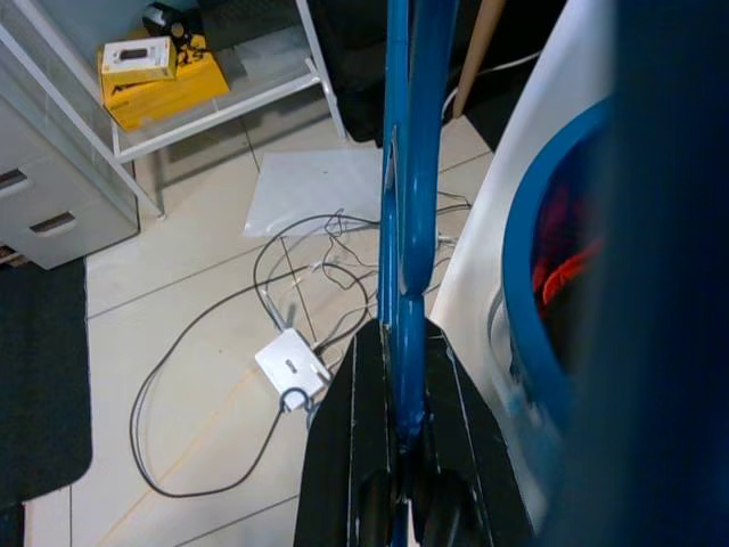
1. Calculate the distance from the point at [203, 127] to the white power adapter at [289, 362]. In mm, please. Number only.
550
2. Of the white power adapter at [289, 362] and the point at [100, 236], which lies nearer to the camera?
white power adapter at [289, 362]
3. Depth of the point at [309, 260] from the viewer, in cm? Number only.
100.9
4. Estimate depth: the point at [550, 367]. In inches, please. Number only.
7.9
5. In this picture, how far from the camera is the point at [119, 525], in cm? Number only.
85.2
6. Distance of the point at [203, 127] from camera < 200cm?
yes
